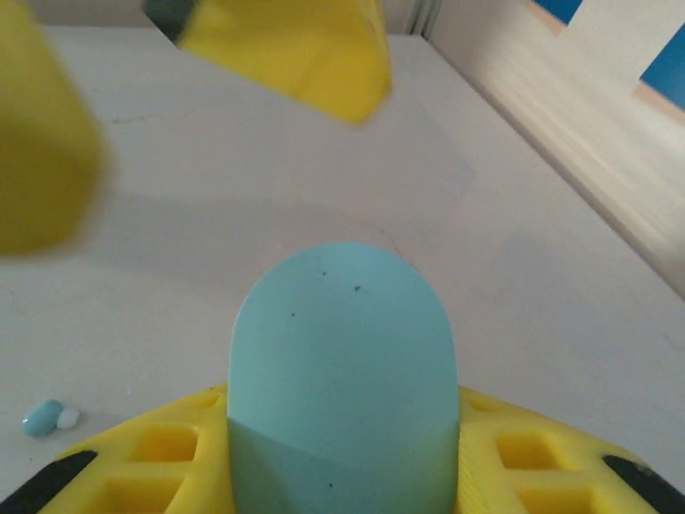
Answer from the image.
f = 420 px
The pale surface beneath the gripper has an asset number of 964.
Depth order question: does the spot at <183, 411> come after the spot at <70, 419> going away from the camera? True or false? false
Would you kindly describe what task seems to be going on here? A yellow gripper seems to be holding a smooth, light blue rounded object above a pale surface.
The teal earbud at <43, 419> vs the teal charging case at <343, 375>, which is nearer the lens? teal charging case
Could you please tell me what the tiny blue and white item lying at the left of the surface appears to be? An earbud
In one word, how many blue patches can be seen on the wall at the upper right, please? Two
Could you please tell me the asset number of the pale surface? 964
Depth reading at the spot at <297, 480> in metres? 0.066
